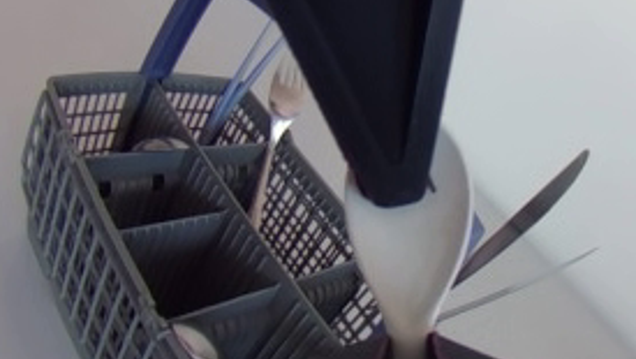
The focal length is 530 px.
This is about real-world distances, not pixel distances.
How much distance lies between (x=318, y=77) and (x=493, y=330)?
0.48 metres

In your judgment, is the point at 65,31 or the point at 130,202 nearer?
the point at 130,202

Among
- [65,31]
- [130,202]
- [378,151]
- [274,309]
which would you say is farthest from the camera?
[65,31]

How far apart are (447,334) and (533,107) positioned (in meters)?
0.39

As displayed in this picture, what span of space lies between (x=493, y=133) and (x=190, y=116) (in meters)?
0.51

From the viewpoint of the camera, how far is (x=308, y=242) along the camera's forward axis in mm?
334

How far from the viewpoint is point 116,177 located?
0.897 feet

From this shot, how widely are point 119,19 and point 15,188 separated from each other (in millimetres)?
324

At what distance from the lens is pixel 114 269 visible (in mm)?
212

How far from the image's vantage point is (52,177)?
0.26 meters

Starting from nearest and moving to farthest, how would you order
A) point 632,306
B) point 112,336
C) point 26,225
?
point 112,336 → point 26,225 → point 632,306

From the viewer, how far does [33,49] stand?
47.4 centimetres

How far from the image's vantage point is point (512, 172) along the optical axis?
72.5 cm

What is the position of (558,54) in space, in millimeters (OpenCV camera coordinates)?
(327, -179, 661)

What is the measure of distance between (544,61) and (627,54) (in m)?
0.12

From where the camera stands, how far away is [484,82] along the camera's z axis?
738 millimetres

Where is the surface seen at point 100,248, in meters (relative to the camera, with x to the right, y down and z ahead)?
(-0.099, 0.030, 0.223)

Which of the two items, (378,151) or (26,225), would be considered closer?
(378,151)

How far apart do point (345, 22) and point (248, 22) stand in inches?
29.24

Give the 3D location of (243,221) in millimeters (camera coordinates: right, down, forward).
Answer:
(-38, 21, 267)

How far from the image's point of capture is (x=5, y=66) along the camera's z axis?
0.43 m

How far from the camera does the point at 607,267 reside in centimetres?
64.5

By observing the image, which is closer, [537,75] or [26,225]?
[26,225]
